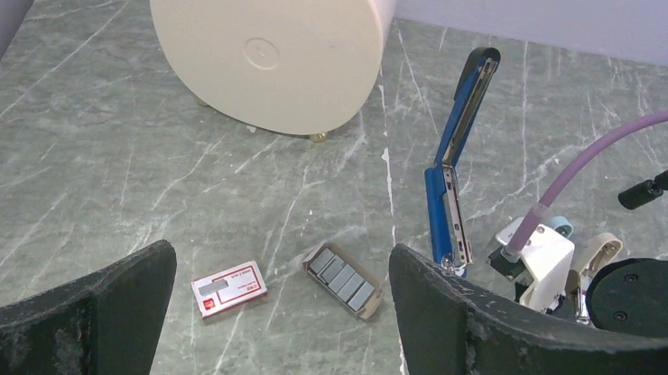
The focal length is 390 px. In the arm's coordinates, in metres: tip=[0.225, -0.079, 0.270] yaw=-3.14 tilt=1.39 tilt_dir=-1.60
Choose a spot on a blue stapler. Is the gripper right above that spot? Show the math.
Blue stapler: at (450, 245)
Where the gripper would land: (242, 349)
Offset right in the picture ~ 0.227 m
Offset up in the picture ~ 0.117 m
Picture right, in the arm's axes = (cos(yaw), sin(yaw)) = (cos(-3.14), sin(-3.14)) = (-1.000, -0.002)
Picture up, in the arm's axes = (-sin(yaw), cos(yaw)) = (0.002, -1.000)
Move = offset right * picture right + offset up * picture up = 0.227 * (-1.000, -0.002) + 0.117 * (0.002, -1.000) = (-0.227, -0.117) m
Target = tip + move = (0.225, -0.079) + (-0.227, -0.117) = (-0.002, -0.196) m
Length of the move = sqrt((-0.227)**2 + (-0.117)**2) = 0.255 m
Lined up (within 0.02 m)? 0.255 >= 0.02, so no
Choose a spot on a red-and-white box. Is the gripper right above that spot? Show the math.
Red-and-white box: at (227, 288)
Where the gripper would land: (242, 349)
Offset right in the picture ~ -0.020 m
Offset up in the picture ~ 0.054 m
Picture right, in the arm's axes = (cos(yaw), sin(yaw)) = (cos(-3.14), sin(-3.14)) = (-1.000, -0.002)
Picture up, in the arm's axes = (-sin(yaw), cos(yaw)) = (0.002, -1.000)
Move = offset right * picture right + offset up * picture up = -0.020 * (-1.000, -0.002) + 0.054 * (0.002, -1.000) = (0.020, -0.054) m
Target = tip + move = (0.225, -0.079) + (0.020, -0.054) = (0.245, -0.133) m
Length of the move = sqrt(0.020**2 + (-0.054)**2) = 0.058 m
Lined up (within 0.02 m)? 0.058 >= 0.02, so no
